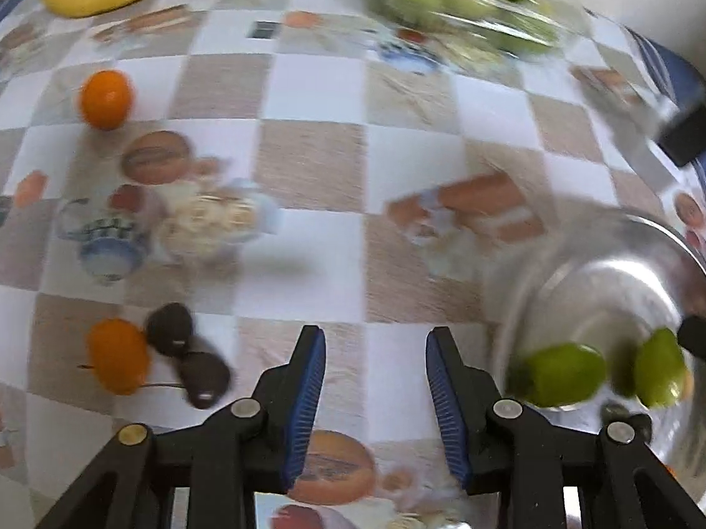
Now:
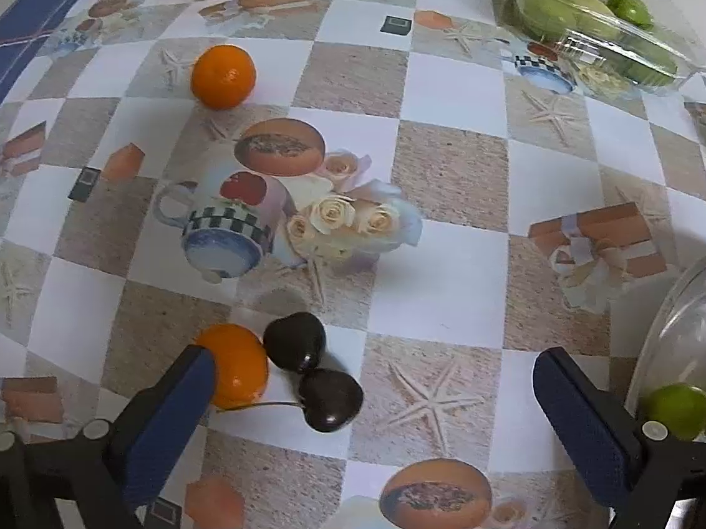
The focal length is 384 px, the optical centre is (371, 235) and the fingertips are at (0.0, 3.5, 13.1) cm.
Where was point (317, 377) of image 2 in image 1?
[189, 359]
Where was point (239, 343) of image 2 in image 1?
[120, 334]
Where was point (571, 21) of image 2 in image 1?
[438, 4]
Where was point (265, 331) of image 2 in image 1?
[147, 323]
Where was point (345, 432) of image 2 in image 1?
[223, 407]
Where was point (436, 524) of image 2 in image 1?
[324, 494]
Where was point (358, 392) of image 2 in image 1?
[226, 370]
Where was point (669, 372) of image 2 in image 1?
[557, 332]
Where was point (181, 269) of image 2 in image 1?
[80, 277]
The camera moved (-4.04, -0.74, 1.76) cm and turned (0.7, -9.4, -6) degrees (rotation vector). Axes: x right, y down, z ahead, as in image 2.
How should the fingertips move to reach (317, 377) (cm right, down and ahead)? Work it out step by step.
In image 1: (189, 359)
Lens distortion: too large to triangulate
Estimated depth ≈ 14.9 cm
Right of the camera ≈ -2.2 cm
Down from the camera ≈ 5.8 cm
Offset = (right, down, depth) − fingertips = (-2.2, 5.8, 14.9) − (0.0, 3.5, 13.1) = (-2.2, 2.3, 1.8) cm
Between the fingers? no
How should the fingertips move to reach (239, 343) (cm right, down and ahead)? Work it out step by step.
In image 1: (120, 334)
Lens distortion: too large to triangulate
Estimated depth ≈ 14.1 cm
Right of the camera ≈ -5.2 cm
Down from the camera ≈ 4.2 cm
Offset = (right, down, depth) − fingertips = (-5.2, 4.2, 14.1) − (0.0, 3.5, 13.1) = (-5.2, 0.7, 1.0) cm
Between the fingers? no
